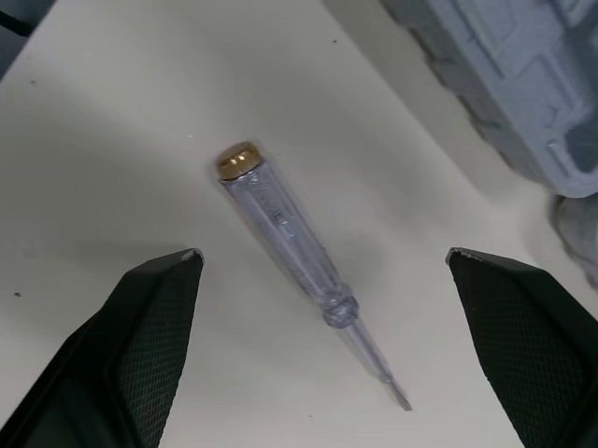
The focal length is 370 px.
- Which lies at the greater depth: the screwdriver at (281, 233) or pixel (196, 41)?
A) pixel (196, 41)
B) the screwdriver at (281, 233)
- B)
- Tell me how far into the scene pixel (396, 14) sits, measured from the camera.
A) 0.043 m
B) 0.093 m
C) 0.064 m
- B)
- For the log: distance between the screwdriver at (281, 233) and pixel (249, 159)?
A) 0.024 m
B) 0.012 m
C) 0.050 m
- A)
- Need depth of pixel (266, 17) from the camera.
A) 0.092 m
B) 0.013 m
C) 0.025 m
D) 0.048 m
- A)
- Along the viewing direction, how far away is pixel (168, 65)?
A) 0.157 m
B) 0.091 m
C) 0.271 m
D) 0.052 m
- B)
- If I'm looking through this camera, how far away is pixel (249, 159)?
A) 0.522 m
B) 0.302 m
C) 0.101 m
D) 0.175 m
- C)
- how far is pixel (101, 86) from pixel (196, 41) in real life
A) 0.012 m
B) 0.005 m
C) 0.057 m
D) 0.026 m
- D)
- Would pixel (159, 35) be more than 0.06 m from the camera in this shot?
A) Yes
B) No
- A)
